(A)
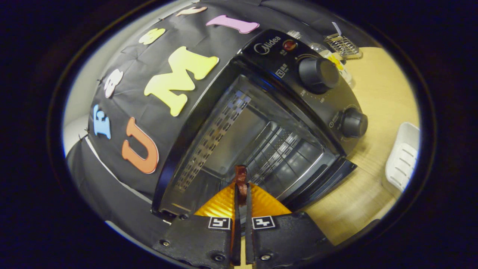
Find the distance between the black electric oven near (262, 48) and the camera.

0.064 m

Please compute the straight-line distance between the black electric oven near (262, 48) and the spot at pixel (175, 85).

0.528 m

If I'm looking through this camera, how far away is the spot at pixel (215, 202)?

0.089 m

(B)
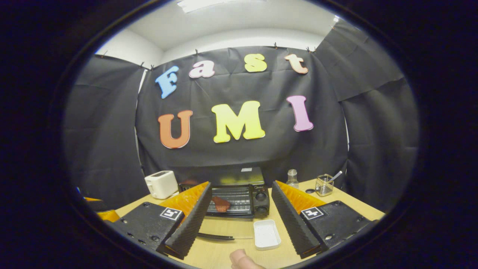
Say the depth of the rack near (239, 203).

0.456 m

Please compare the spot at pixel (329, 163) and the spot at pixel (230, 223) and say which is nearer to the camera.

the spot at pixel (230, 223)

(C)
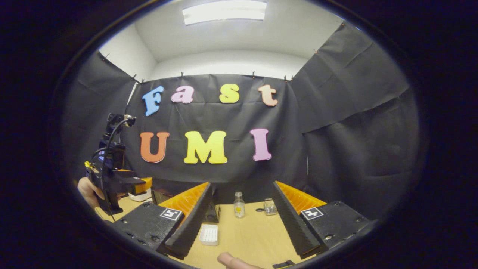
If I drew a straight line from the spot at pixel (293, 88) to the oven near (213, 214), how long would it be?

1.461 m

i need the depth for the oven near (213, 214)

0.446 m

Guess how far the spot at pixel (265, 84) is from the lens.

1.183 m

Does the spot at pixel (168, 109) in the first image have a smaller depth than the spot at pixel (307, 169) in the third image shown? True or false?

true

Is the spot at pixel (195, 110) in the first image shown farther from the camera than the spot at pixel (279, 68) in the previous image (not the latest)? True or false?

false

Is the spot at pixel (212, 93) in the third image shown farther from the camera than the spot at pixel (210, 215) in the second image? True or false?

true

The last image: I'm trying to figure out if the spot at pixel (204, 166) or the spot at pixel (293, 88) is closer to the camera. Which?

the spot at pixel (204, 166)

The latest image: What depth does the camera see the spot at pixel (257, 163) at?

0.944 m

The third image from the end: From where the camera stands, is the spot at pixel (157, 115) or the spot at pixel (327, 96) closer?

the spot at pixel (327, 96)

